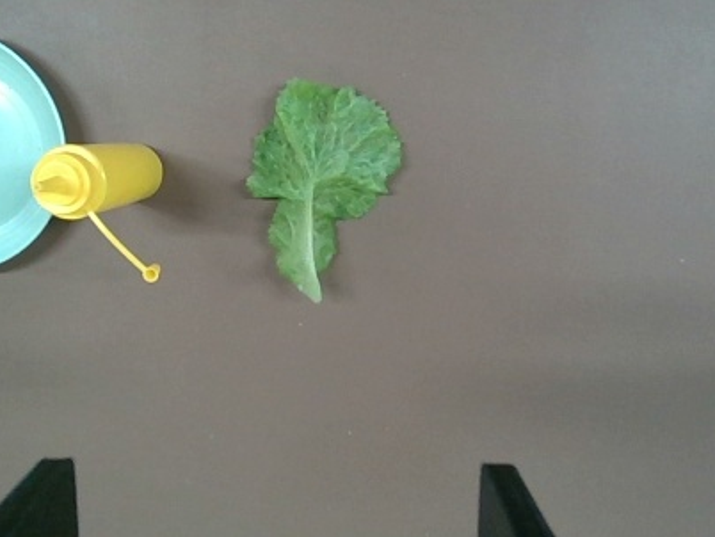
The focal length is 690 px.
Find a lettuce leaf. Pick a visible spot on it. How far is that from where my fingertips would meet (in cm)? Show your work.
Where the fingertips would meet: at (284, 479), depth ~ 16.4 cm
Lettuce leaf: at (322, 166), depth ~ 54.5 cm
Ahead = object depth - fingertip depth = 54.5 - 16.4 = 38.1 cm
Right of the fingertips ~ 0.5 cm
Down from the fingertips ~ -10.9 cm
Distance = sqrt(ahead**2 + right**2 + down**2) = sqrt(38.1**2 + 0.5**2 + (-10.9)**2) = 39.6 cm
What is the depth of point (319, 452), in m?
0.60
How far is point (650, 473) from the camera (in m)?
0.60
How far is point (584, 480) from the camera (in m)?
0.60
